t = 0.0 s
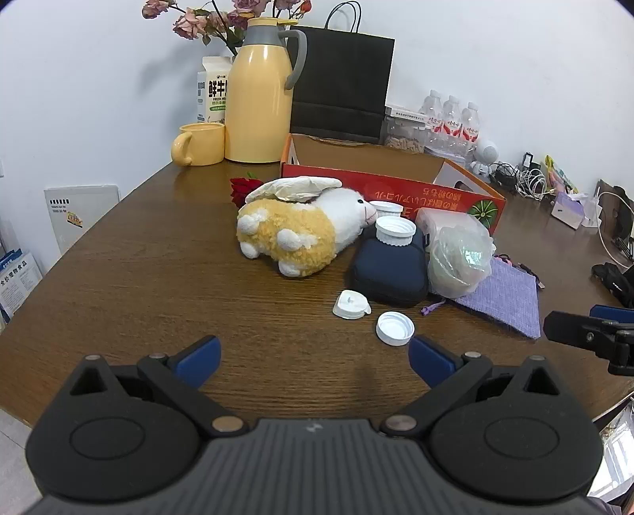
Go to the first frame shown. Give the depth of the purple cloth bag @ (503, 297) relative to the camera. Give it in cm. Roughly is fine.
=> 26 cm.
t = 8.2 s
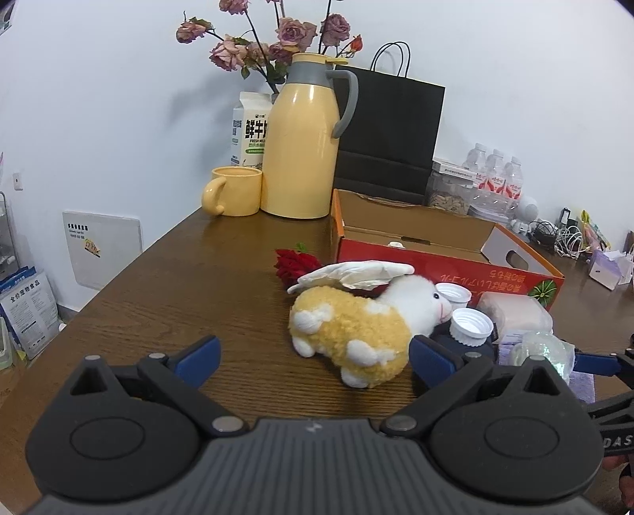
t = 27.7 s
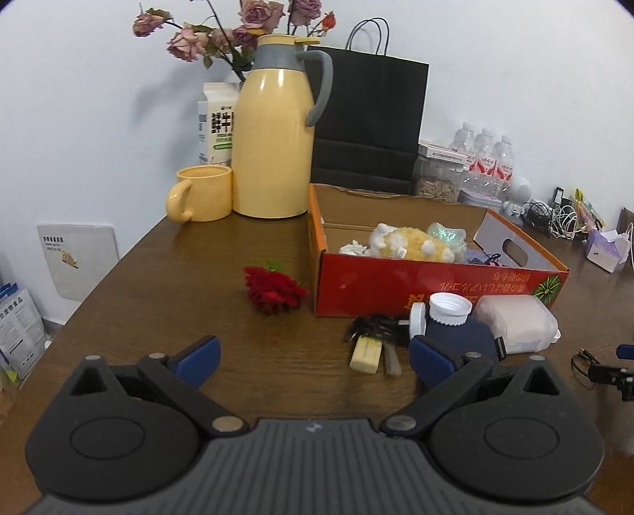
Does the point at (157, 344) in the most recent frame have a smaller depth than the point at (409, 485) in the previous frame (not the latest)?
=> No.
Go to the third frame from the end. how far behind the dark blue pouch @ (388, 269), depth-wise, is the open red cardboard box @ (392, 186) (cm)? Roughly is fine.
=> 10 cm.
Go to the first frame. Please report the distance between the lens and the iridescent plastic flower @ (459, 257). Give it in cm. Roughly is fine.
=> 23 cm.
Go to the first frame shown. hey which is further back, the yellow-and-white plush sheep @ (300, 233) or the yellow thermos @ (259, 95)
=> The yellow thermos.
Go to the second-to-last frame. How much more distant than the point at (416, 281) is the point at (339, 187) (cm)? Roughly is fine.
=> 40 cm.
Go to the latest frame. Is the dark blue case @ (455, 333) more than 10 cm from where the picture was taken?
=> Yes.
